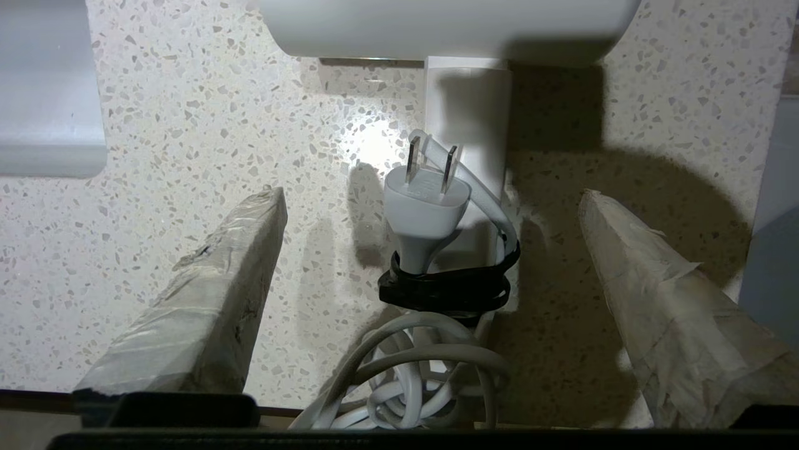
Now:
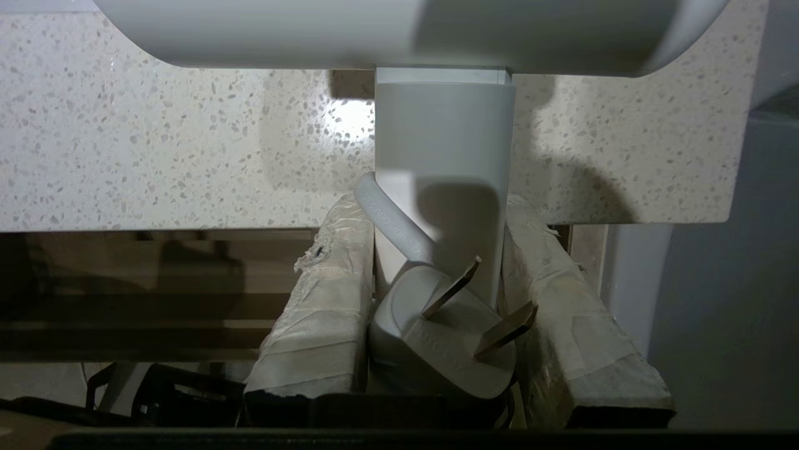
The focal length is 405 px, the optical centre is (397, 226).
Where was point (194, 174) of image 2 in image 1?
[99, 342]
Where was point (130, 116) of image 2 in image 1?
[32, 281]
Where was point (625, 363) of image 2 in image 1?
on the gripper
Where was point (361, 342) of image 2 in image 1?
on the gripper
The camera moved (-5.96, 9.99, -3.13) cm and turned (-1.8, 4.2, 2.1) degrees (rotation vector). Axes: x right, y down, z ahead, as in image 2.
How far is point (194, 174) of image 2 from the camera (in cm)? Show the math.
Match in image 1: (99, 342)
Lens distortion: small
With the camera's turn undone = (99, 342) rotated by (1.8, -4.2, -2.1) degrees = (58, 347)
Shift in y = 347 − 174 = 173 px
Pixels from centre = 347 − 226 = 121 px
Depth = (focal length × move down − pixels from centre × move ahead) ÷ shift = (405 × 9.99 − 121 × (-3.13)) ÷ 173 = (4045.95 − (-378.73)) ÷ 173 = 4424.68 ÷ 173 = 25.6 cm
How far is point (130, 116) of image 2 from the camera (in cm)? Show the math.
Match in image 1: (32, 281)
Lens distortion: small
With the camera's turn undone = (32, 281) rotated by (1.8, -4.2, -2.1) degrees = (-22, 286)
Shift in y = 286 − 116 = 170 px
Pixels from centre = 286 − 226 = 60 px
Depth = (focal length × move down − pixels from centre × move ahead) ÷ shift = (405 × 9.99 − 60 × (-3.13)) ÷ 170 = (4045.95 − (-187.8)) ÷ 170 = 4233.75 ÷ 170 = 24.9 cm
